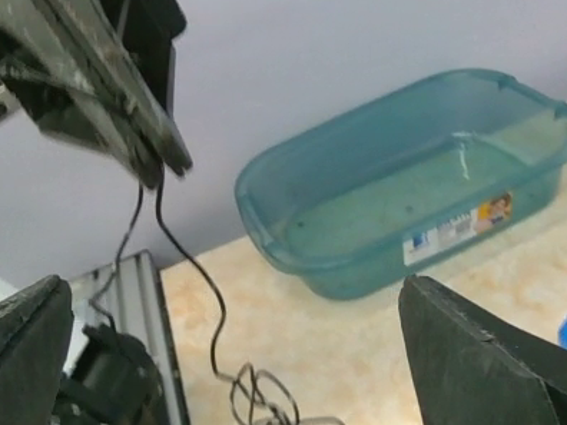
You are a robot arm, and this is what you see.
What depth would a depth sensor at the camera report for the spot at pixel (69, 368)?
47.7 centimetres
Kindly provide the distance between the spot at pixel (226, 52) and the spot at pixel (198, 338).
32.8 centimetres
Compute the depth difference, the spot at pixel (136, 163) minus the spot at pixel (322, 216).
-64.3 centimetres
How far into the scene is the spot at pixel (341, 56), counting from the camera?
76.0 centimetres
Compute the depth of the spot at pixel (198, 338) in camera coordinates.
68.0 centimetres
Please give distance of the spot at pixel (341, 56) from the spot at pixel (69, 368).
48.5 centimetres
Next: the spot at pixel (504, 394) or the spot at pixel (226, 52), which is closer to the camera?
the spot at pixel (504, 394)
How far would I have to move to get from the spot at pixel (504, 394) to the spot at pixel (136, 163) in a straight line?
9.1 centimetres
